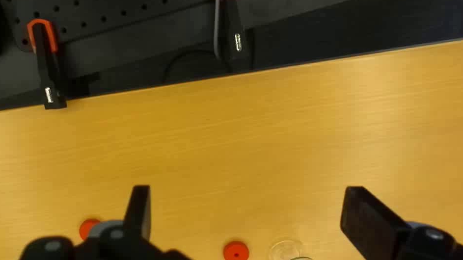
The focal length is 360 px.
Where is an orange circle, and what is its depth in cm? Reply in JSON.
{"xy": [235, 251], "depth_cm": 53.2}
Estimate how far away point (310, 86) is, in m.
0.457
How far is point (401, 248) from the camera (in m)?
0.102
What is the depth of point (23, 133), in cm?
49.0
